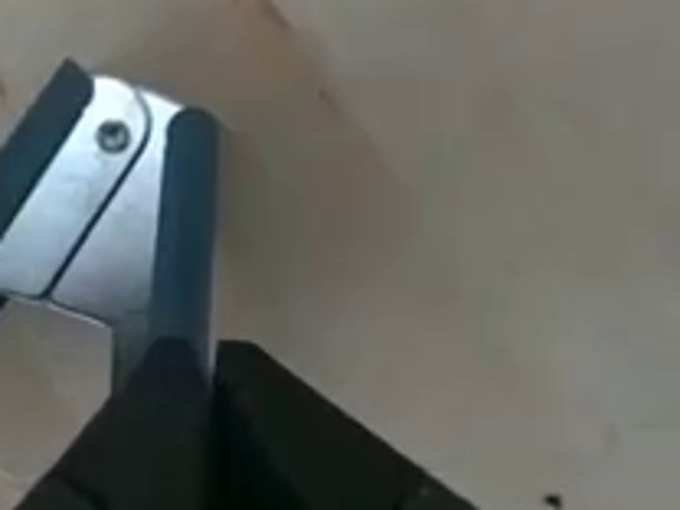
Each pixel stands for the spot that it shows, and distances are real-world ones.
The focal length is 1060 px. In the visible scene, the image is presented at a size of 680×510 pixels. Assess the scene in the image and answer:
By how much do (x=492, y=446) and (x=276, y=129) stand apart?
4.5 cm

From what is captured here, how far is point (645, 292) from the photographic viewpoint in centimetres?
12.5

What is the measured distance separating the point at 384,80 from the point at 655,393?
4.6 centimetres

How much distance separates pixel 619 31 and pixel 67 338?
7.3cm

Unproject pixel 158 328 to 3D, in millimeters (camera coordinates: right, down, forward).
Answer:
(-19, 8, 111)

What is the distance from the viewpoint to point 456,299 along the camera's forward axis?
0.418 feet

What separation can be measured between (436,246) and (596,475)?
0.108 ft

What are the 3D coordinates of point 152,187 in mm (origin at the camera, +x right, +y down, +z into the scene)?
(-22, -8, 120)

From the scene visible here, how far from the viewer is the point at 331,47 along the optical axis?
0.119 metres

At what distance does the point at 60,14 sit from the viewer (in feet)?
0.394

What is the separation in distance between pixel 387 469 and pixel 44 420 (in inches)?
2.88

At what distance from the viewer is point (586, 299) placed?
0.126m

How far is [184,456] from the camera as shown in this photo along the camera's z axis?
78mm

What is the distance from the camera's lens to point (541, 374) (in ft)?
0.425

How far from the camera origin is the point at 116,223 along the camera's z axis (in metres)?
0.120

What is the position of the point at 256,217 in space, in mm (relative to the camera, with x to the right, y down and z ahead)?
(-10, -4, 126)

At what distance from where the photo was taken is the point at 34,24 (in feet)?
0.396
